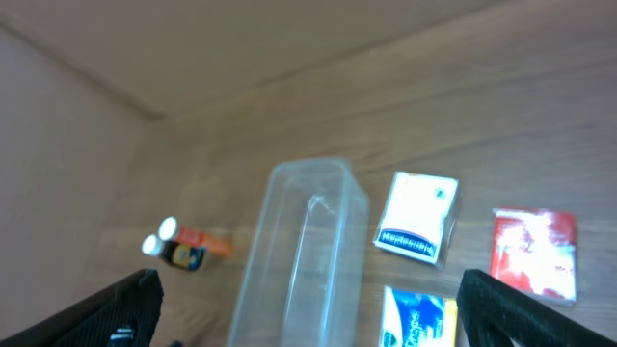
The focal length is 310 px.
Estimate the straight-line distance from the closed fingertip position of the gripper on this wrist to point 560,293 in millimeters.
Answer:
324

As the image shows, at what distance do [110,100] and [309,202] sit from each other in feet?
2.565

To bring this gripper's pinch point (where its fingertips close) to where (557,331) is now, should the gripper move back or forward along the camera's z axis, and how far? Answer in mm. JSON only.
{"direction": "back", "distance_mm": 37}

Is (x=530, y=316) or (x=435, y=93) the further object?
(x=435, y=93)

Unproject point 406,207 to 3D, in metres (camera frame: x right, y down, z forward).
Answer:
(0.130, 0.046, 0.405)

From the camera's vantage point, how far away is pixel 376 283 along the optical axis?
0.423 m

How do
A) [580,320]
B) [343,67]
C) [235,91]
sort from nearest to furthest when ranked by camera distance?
1. [580,320]
2. [343,67]
3. [235,91]

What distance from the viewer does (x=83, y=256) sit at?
34.86 inches

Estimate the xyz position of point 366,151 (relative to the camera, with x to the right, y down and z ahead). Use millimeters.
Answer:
(102, -34, 525)

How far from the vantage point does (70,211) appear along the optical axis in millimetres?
865

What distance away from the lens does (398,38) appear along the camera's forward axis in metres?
0.597

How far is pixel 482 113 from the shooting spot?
1.460ft

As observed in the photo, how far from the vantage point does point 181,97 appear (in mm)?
906

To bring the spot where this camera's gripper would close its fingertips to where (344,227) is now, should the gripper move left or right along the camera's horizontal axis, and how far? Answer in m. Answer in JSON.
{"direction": "right", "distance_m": 0.047}

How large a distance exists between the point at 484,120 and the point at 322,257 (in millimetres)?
310

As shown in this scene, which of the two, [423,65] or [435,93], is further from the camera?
[423,65]

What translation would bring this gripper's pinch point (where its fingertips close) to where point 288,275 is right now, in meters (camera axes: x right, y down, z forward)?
(-0.027, 0.129, 0.403)

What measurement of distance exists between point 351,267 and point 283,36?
1.586 ft

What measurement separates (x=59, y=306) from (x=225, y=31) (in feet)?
2.769

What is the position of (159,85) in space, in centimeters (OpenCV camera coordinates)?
(-40.7, -24.2, 86.6)

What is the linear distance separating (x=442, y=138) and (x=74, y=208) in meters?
0.957

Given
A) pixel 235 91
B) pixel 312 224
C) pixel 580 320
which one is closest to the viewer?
pixel 580 320

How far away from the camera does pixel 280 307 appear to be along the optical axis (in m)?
0.477

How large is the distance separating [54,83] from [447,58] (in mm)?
962

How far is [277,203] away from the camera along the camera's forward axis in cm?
48.0

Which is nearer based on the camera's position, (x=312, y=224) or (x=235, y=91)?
(x=312, y=224)

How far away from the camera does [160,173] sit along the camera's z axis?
87.8 cm
